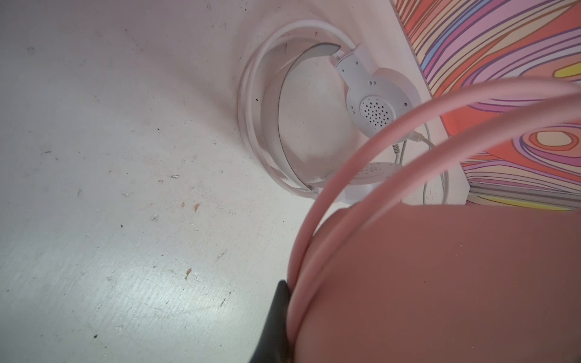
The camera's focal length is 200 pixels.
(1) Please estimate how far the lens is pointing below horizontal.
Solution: 54 deg
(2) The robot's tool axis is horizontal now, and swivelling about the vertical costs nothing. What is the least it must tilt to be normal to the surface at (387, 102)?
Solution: 2 deg
